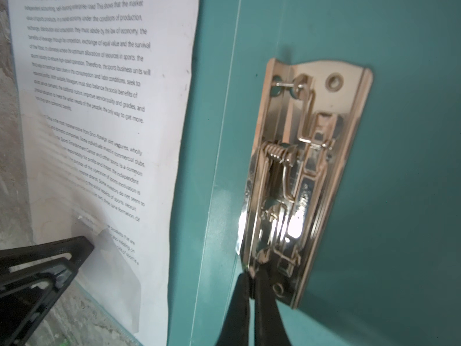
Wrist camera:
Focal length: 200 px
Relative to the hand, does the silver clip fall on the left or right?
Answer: right
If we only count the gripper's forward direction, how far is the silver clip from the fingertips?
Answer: 0.3 inches
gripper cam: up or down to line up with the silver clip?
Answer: up
